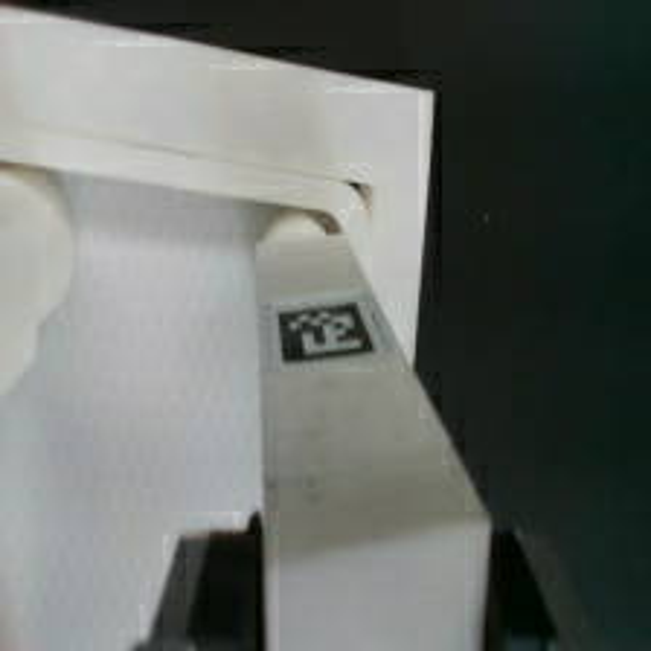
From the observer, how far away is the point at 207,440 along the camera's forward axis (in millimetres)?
198

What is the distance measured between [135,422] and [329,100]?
110mm

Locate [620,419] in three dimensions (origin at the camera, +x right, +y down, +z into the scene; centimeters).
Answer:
(14.8, 2.9, 23.4)

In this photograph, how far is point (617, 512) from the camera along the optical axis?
9.53 inches

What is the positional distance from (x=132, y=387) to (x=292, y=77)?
98 millimetres

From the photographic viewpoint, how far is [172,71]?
152 millimetres

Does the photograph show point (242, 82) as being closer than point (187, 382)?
Yes

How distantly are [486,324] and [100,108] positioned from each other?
16.6cm

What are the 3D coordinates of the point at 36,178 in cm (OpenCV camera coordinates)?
(-10.1, -2.7, 15.8)

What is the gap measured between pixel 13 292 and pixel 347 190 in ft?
0.35

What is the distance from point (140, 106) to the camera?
152 mm

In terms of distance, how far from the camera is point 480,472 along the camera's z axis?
0.738 feet

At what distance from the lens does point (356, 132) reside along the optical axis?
0.16m

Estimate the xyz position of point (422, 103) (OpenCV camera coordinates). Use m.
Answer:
(0.034, -0.044, 0.167)

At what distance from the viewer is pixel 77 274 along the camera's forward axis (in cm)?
18.0

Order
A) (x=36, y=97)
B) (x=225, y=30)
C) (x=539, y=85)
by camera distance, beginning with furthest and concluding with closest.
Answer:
(x=539, y=85) > (x=225, y=30) > (x=36, y=97)

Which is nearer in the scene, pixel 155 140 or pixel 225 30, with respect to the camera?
pixel 155 140

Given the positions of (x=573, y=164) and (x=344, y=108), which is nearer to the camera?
(x=344, y=108)

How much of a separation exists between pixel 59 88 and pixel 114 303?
0.173 ft

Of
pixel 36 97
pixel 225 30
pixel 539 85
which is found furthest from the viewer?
pixel 539 85

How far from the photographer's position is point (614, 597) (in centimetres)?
24.9

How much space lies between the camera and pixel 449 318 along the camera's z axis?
21.1 cm

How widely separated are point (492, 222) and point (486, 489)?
7.4 centimetres
